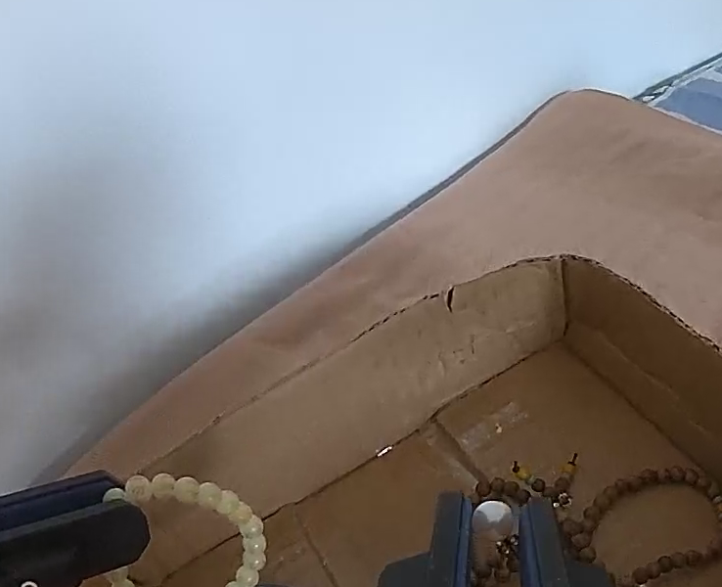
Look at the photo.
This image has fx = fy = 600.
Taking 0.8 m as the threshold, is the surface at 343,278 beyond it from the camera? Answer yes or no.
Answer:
no
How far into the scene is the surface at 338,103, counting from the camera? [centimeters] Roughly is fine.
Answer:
39 cm, roughly.
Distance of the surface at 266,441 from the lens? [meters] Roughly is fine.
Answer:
The depth is 0.25 m.
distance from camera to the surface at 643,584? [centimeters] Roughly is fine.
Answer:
It's 19 cm away.
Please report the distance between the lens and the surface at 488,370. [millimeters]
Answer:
288 mm or so.
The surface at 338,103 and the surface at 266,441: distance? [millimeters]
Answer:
That's roughly 235 mm.
